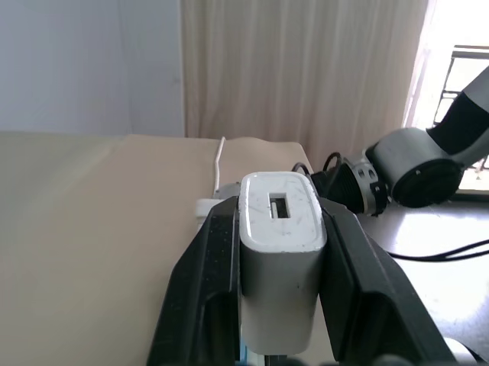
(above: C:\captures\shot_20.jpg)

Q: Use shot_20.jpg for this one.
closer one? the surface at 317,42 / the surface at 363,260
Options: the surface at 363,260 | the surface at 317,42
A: the surface at 363,260
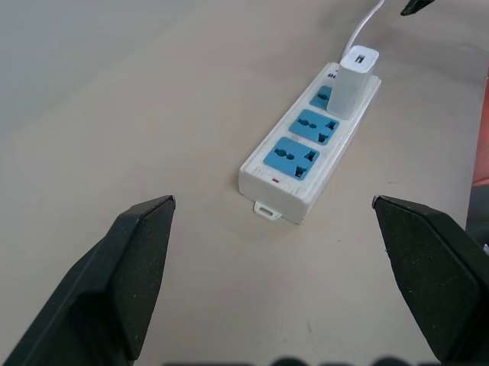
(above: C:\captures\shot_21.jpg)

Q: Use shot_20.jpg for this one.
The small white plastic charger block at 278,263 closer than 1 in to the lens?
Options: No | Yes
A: No
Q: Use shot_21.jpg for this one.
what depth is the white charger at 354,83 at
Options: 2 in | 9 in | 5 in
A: 9 in
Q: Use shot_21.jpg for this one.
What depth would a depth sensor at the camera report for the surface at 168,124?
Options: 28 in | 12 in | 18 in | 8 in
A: 12 in
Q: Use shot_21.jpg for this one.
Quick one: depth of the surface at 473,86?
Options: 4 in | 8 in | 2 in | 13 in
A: 13 in
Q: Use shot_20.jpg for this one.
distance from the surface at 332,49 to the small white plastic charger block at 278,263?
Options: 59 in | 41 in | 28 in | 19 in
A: 59 in
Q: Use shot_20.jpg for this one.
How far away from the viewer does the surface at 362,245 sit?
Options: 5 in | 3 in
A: 3 in
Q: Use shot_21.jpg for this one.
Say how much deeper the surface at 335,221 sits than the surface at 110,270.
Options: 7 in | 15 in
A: 7 in
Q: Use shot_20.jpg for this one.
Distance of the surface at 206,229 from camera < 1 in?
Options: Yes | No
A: No
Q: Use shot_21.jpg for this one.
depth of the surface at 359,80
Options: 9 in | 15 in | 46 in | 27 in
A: 9 in
